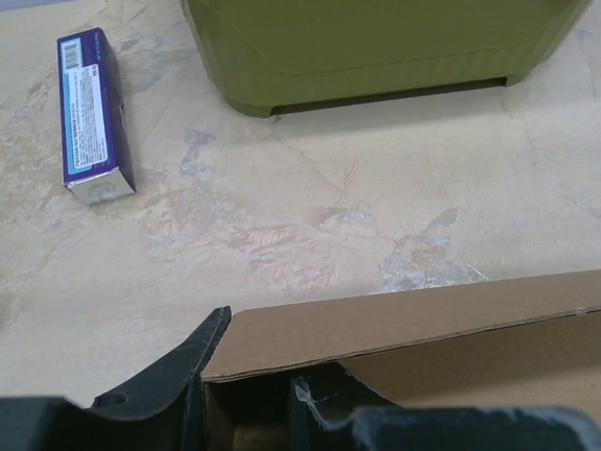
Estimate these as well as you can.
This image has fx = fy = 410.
The true width of the small purple carton is 5.5 cm.
Measured from the camera, the olive-green plastic tub is 32.2 cm away.
The distance from the camera to the small purple carton is 35.4 cm.
